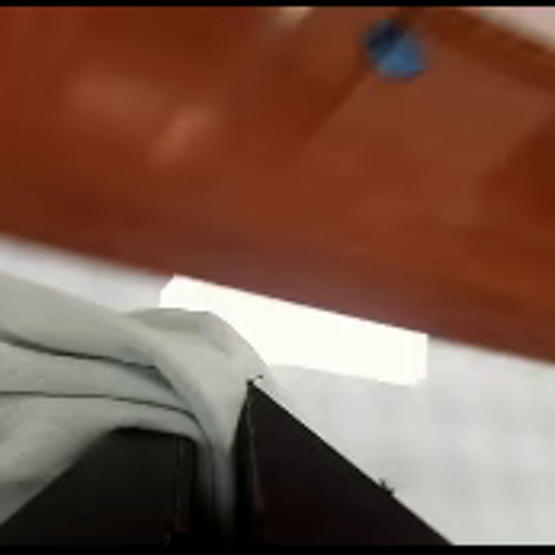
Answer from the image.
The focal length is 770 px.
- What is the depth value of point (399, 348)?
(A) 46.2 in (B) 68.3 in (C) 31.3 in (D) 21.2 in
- (C) 31.3 in
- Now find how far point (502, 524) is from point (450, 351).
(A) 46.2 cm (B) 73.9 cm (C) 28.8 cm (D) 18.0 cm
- (D) 18.0 cm
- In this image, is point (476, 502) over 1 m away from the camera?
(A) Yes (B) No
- (B) No
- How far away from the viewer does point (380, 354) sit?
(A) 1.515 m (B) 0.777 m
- (B) 0.777 m
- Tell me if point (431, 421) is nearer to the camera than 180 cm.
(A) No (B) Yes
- (B) Yes
